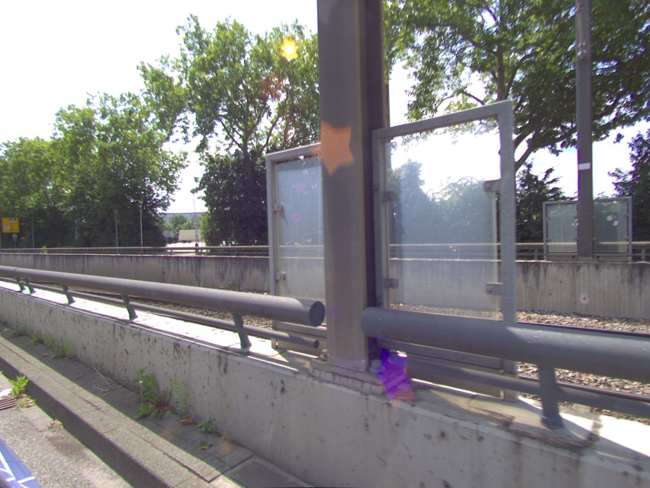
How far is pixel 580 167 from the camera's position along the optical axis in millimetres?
8584

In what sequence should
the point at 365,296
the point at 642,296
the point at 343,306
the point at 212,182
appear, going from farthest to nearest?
the point at 212,182, the point at 365,296, the point at 343,306, the point at 642,296

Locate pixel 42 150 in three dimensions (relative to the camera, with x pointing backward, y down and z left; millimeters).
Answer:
(-44235, -10084, 31441)

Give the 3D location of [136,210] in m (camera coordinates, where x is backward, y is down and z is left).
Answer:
(-42.10, -3.37, 19.87)

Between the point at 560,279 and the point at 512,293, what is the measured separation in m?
1.01

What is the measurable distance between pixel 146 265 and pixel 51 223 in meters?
51.3

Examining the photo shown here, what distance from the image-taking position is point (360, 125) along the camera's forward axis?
78.1 inches

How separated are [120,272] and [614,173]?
24.0 m

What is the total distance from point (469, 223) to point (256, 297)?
463 inches

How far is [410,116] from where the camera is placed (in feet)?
6.68

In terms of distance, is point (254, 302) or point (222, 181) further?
point (222, 181)

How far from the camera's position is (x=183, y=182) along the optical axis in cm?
4782

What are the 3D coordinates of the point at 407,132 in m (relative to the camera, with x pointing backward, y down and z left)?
(-2.04, -0.54, -0.41)

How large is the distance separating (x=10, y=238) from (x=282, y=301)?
86229 mm

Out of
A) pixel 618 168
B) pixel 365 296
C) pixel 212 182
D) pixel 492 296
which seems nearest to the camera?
pixel 492 296

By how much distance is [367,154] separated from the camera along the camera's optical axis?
6.65 ft

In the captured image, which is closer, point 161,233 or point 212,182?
point 212,182

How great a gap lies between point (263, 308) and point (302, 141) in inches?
391

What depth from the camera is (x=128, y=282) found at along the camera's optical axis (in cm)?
2126

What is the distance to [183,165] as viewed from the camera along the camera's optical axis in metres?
47.2

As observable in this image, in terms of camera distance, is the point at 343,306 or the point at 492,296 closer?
the point at 492,296

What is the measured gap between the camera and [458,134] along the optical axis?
1.95m

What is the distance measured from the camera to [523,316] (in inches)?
347
